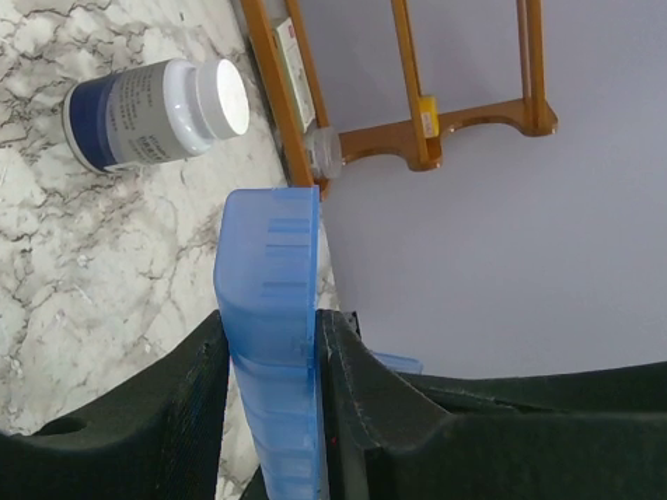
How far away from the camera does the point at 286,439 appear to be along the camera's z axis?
16.7cm

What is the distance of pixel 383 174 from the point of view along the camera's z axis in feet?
2.630

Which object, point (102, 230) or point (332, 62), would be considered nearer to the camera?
point (102, 230)

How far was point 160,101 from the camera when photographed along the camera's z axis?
0.260 meters

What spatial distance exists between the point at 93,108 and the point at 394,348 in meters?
0.674

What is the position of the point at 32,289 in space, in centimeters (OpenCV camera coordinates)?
(-13.7, 1.8, 24.1)

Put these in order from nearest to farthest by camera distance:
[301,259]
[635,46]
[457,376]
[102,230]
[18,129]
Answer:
[301,259]
[18,129]
[102,230]
[635,46]
[457,376]

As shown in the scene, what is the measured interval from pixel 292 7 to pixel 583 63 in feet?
1.231

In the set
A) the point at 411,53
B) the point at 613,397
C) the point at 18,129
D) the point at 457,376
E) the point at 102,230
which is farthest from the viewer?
the point at 457,376

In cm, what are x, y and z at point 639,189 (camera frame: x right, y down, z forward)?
(39.8, -7.8, 73.7)

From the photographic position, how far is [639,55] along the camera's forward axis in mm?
698

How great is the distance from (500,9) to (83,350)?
2.204 ft

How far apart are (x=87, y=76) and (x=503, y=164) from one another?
1.950ft

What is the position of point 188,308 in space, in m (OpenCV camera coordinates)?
(-0.102, 0.041, 0.379)

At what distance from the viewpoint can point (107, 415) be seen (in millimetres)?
76

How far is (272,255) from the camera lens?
120mm

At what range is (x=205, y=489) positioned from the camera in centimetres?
9.8

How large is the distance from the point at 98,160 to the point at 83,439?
24.8cm

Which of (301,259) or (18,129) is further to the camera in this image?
(18,129)

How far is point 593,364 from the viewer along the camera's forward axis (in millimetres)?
813

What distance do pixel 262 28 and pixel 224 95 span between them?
309 mm

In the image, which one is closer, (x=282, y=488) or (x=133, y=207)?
(x=282, y=488)

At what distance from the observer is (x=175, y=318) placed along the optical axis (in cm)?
36.0
